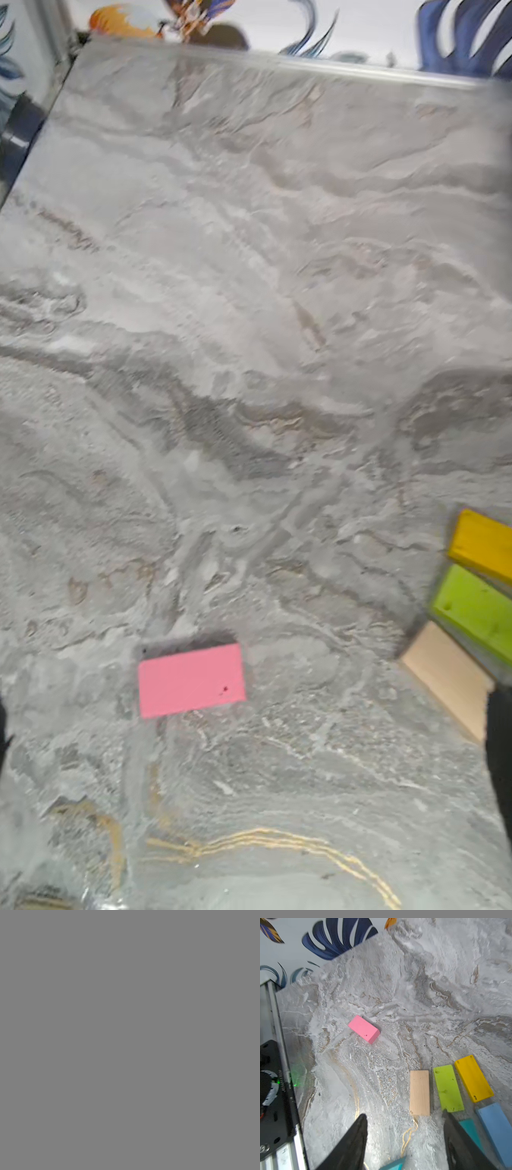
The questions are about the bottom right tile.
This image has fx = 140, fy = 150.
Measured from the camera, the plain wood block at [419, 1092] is 208 millimetres away.
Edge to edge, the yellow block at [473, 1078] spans 32 millimetres.
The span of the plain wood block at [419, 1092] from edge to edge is 30 millimetres.
